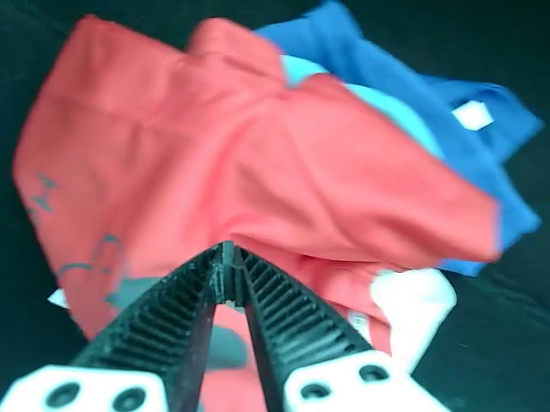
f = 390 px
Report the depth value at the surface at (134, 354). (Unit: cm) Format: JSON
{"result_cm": 8.3}

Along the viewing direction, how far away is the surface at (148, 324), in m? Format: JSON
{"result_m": 0.092}

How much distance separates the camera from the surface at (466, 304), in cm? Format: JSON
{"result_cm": 26.1}

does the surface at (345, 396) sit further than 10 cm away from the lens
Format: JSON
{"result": false}

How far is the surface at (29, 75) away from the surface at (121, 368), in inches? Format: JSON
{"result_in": 11.3}

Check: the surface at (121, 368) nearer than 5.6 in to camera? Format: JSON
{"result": true}

